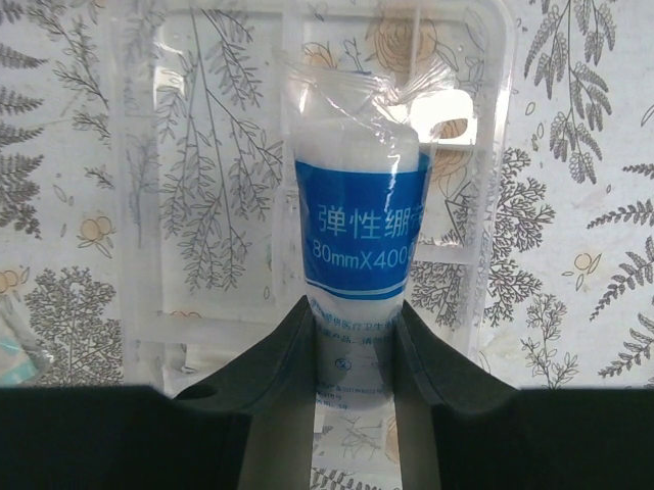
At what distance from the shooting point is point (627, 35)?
169 mm

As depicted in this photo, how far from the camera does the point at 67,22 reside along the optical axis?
0.674 feet

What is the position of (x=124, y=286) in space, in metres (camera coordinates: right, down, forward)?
(-0.100, 0.021, 0.226)

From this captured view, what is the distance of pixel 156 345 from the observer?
229mm

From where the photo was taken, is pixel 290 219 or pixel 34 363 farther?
pixel 34 363

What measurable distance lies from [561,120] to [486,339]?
103 millimetres

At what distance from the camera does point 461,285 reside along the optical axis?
0.198 m

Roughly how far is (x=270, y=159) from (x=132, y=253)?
0.084m

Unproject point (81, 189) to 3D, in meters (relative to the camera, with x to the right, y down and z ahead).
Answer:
(-0.117, -0.027, 0.220)

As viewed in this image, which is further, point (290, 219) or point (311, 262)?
point (290, 219)

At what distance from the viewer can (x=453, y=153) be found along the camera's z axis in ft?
0.618

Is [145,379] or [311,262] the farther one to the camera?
[145,379]

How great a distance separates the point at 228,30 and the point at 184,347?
0.151 meters

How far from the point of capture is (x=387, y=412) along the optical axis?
21.6 cm

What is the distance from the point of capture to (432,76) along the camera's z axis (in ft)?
0.604

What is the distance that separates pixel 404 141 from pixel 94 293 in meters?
0.191

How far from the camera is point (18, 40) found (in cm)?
21.1
